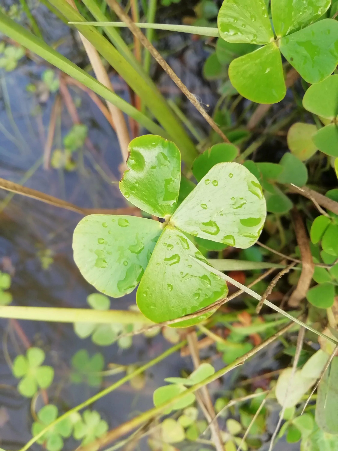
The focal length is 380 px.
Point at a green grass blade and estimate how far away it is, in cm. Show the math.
Pixel: (162, 26)
Edge pixels: (69, 22), (219, 33)
Size in the image = √((219 - 69)² + (33 - 22)²) = 150 px
Real size ≈ 3.3 cm
Distance from the camera = focal length × real size / size in the image = 380 × 3.3 / 150 = 8.4 cm
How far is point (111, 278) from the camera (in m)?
0.096
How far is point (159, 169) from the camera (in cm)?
9.0
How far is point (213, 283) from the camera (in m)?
0.092
